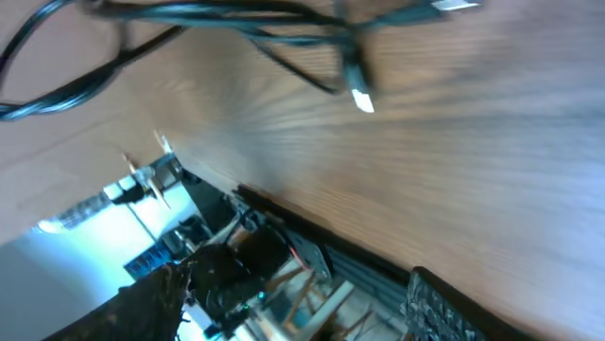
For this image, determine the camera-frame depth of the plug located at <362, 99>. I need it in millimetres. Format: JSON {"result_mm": 218}
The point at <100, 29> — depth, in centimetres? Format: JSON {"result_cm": 73.2}
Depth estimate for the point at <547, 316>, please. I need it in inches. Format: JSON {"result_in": 8.0}
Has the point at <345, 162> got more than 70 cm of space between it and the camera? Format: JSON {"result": false}
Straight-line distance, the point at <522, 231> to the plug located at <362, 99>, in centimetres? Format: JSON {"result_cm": 13.0}
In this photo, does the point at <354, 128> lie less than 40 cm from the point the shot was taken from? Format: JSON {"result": true}
